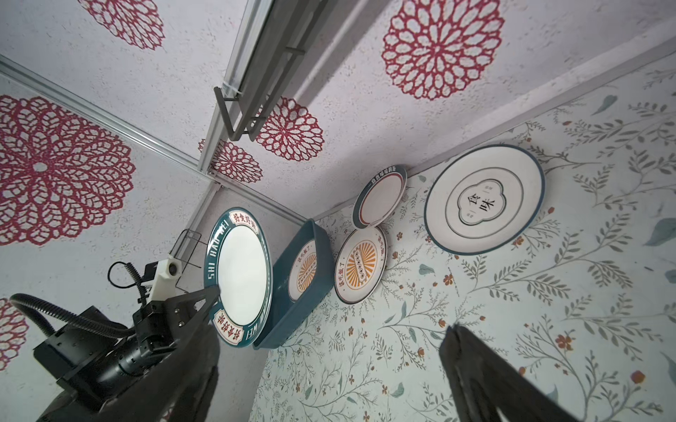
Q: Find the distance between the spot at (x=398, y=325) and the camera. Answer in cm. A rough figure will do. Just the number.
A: 41
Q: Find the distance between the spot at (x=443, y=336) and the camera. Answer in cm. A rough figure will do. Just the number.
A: 34
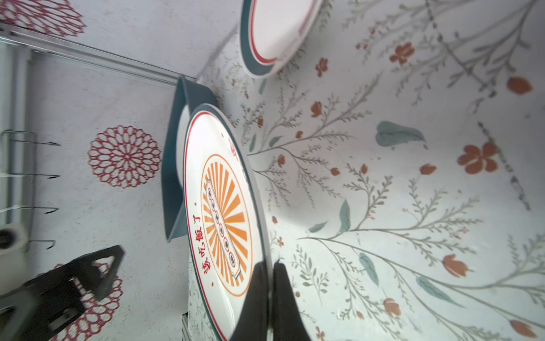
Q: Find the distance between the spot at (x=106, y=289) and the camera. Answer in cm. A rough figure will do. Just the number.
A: 26
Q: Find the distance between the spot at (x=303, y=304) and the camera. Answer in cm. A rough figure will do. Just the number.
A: 21
